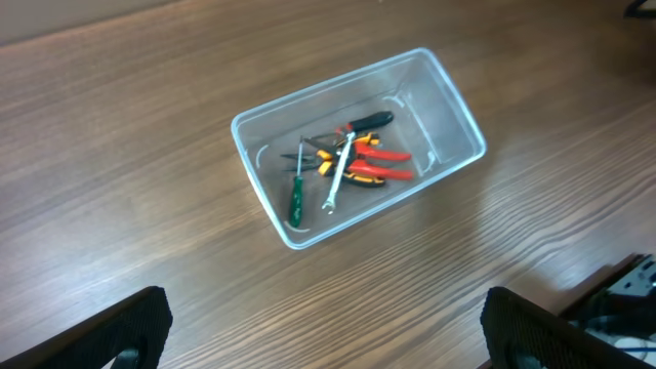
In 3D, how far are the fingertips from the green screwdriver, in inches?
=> 15.3
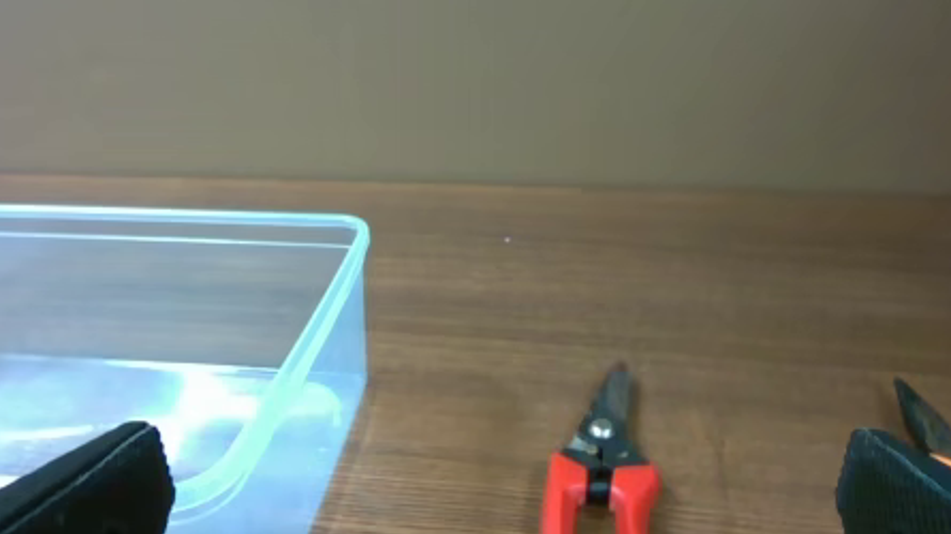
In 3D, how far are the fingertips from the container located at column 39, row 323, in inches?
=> 15.8
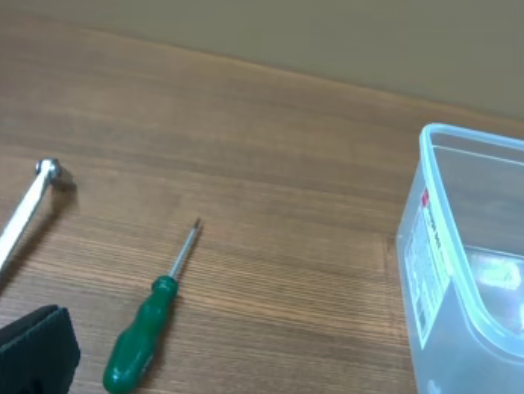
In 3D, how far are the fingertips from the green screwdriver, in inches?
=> 7.5
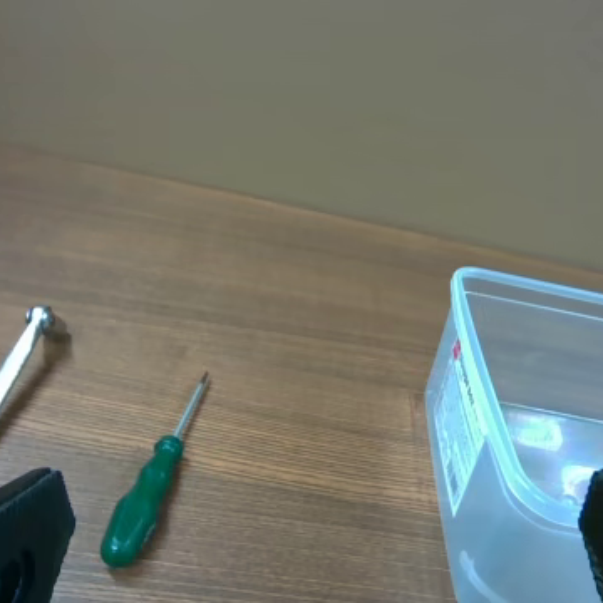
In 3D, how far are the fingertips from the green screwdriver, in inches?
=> 7.3
